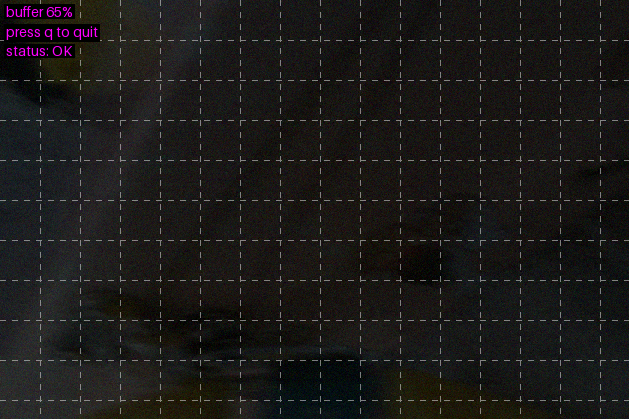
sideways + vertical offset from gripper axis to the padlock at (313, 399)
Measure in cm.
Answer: right 0.1 centimeters; down 0.5 centimeters
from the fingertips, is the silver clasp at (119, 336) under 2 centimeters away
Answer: no
